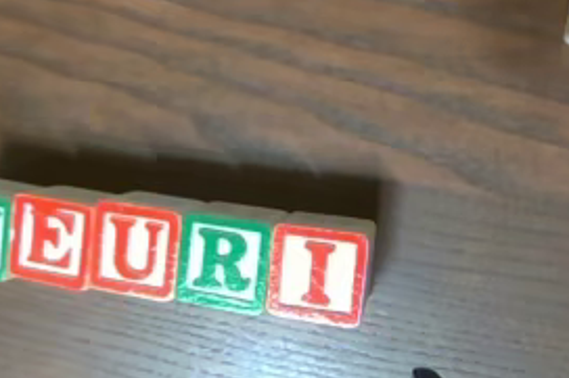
the red-edged cube seen at <321, 243> width (real) (mm): 29
measured depth of the red-edged cube seen at <321, 243> (mm): 210
